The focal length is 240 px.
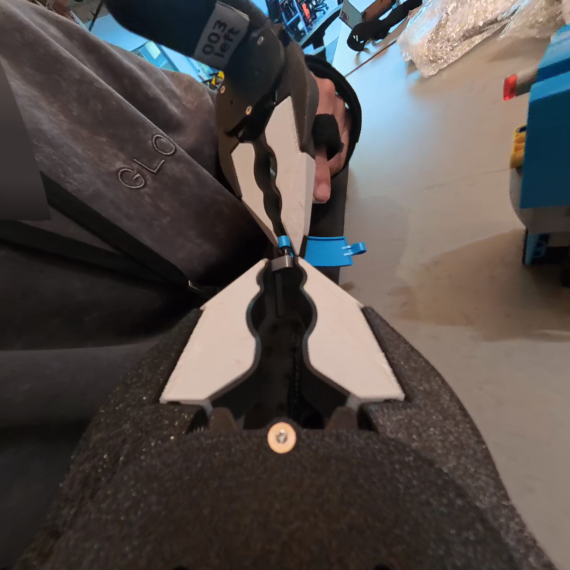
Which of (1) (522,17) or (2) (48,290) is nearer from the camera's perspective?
(2) (48,290)

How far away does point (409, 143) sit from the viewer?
28.1 centimetres

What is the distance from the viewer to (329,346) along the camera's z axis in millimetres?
78

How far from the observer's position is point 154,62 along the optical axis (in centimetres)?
423.0

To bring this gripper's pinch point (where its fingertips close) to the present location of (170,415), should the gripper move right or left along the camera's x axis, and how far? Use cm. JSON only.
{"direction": "left", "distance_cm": 2.8}

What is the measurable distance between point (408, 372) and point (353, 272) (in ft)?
0.531

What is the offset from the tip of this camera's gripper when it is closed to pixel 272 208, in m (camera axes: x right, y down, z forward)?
(-0.008, -0.040, 0.020)

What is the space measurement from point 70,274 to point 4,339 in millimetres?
55

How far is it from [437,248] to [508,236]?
4.2cm

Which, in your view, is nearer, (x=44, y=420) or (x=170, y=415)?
(x=170, y=415)

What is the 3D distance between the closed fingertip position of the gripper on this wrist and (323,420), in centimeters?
10.9

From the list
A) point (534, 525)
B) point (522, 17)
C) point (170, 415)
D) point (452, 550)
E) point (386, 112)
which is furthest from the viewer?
point (386, 112)

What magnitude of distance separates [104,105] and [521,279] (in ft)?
1.202

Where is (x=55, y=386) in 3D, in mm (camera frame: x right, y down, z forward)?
(-139, 61, 145)

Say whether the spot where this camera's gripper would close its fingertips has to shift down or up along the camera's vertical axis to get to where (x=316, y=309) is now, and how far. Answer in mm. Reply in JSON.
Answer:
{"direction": "down", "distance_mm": 25}

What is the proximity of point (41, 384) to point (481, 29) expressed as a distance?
57.4 cm

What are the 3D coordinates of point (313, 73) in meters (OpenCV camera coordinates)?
(0.023, -0.169, 0.192)

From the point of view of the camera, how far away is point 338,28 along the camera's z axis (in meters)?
3.418

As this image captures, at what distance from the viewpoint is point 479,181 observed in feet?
0.659

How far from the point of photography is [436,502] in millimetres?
43

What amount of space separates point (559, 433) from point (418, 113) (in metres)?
0.348

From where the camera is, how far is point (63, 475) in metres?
0.143

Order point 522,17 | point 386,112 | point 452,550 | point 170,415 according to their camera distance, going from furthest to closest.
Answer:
1. point 386,112
2. point 522,17
3. point 170,415
4. point 452,550

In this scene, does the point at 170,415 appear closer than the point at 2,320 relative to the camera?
Yes

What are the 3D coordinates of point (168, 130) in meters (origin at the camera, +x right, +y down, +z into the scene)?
(-0.140, -0.185, 0.286)

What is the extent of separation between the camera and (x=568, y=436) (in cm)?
10.6

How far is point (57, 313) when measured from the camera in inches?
6.74
